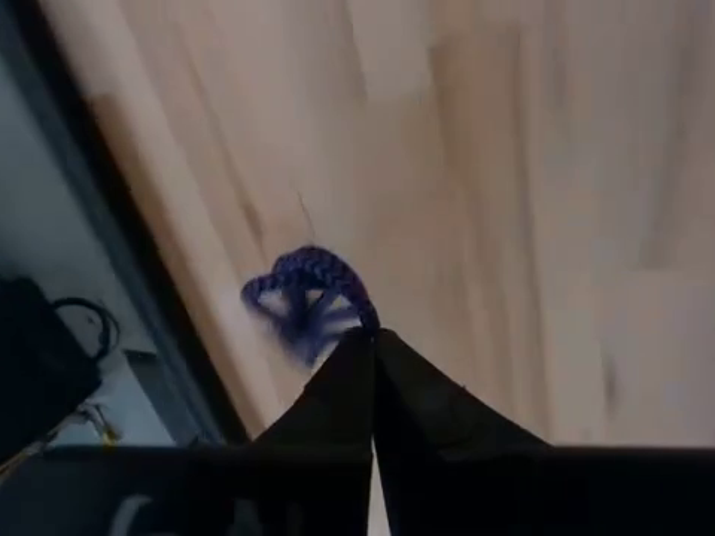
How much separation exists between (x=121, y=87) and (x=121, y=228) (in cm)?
6.4

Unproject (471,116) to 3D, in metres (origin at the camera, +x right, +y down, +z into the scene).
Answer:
(0.033, -0.044, 0.143)

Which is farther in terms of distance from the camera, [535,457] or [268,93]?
[268,93]

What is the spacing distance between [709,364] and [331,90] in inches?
5.79

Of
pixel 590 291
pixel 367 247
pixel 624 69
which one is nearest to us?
pixel 624 69

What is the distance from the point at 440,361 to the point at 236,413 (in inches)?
5.19

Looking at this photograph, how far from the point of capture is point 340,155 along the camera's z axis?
0.165 m

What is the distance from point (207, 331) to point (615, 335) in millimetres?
179

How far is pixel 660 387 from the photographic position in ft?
0.543

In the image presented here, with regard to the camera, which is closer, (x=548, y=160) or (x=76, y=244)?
(x=548, y=160)

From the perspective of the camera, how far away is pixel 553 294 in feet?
0.533

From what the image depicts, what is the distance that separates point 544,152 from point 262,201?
0.332ft

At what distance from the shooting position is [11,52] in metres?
0.188

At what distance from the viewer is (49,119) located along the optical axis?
0.195m

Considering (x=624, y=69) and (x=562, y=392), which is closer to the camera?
(x=624, y=69)

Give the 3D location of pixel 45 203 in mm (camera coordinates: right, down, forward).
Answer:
(-156, -32, 231)

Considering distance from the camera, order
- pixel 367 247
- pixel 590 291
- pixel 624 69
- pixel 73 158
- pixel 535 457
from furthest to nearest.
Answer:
pixel 73 158, pixel 367 247, pixel 590 291, pixel 624 69, pixel 535 457

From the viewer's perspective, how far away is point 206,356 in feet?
0.817

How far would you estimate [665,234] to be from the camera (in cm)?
14.1

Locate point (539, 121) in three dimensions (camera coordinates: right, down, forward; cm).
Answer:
(5.1, -4.1, 13.7)

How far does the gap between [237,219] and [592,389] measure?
0.149m

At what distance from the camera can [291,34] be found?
150 millimetres

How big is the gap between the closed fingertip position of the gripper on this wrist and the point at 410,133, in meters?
0.076

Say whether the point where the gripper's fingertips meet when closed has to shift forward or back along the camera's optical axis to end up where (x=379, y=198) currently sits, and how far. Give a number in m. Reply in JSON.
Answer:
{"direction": "forward", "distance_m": 0.058}

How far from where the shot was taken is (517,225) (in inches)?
6.10

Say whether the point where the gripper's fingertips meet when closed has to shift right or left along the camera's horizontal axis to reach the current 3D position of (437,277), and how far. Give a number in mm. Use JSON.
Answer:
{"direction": "right", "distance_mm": 24}

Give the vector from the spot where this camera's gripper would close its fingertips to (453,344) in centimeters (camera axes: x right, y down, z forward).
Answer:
(3.2, 0.9, 7.8)
